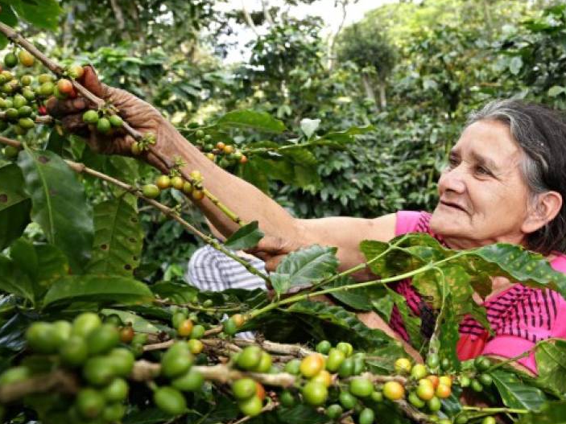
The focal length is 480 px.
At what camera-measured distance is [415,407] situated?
632mm

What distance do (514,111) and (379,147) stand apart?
4640 mm

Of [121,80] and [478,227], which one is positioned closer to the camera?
[478,227]

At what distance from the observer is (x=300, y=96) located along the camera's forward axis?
5.00m

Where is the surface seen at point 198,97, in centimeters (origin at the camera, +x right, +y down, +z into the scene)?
(-79, -106, 450)

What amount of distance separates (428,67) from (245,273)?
4.31 meters

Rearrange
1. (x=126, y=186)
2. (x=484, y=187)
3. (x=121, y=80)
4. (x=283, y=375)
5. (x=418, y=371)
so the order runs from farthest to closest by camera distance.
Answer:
(x=121, y=80) > (x=484, y=187) > (x=126, y=186) > (x=418, y=371) > (x=283, y=375)

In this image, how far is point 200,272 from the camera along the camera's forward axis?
2935mm

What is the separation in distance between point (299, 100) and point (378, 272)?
169 inches

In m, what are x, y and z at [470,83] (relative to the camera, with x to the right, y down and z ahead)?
(2.25, -1.55, 5.77)

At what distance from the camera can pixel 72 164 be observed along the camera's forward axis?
79cm

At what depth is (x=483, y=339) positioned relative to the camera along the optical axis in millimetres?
1486

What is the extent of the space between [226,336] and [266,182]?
33.9 inches

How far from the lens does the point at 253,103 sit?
5343 millimetres

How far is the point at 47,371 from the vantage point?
1.20 feet

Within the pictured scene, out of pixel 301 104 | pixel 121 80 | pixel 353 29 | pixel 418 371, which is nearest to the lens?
pixel 418 371

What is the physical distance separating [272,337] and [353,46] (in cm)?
1508

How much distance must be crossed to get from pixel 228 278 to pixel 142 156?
6.20 feet

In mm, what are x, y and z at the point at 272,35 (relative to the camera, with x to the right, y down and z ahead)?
(-107, -1814, 4971)

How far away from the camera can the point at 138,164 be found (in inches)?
49.0

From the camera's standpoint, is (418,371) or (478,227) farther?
(478,227)

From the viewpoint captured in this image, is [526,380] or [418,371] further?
[526,380]

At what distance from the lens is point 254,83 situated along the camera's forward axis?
17.0 feet
